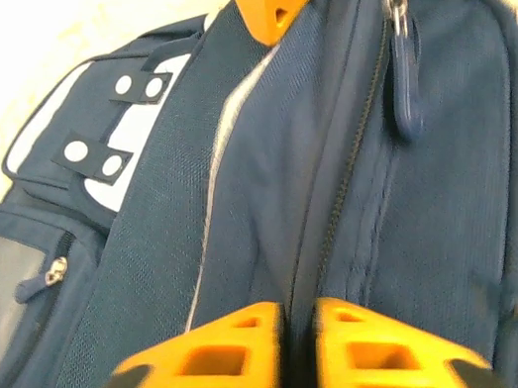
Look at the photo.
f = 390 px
- Estimate how much forward motion is left before the fingertips draw even with the zipper at (56,272). Roughly is fine.
- Roughly 11 centimetres
- To grab the zipper at (56,272), do I steer left or right?
- Left
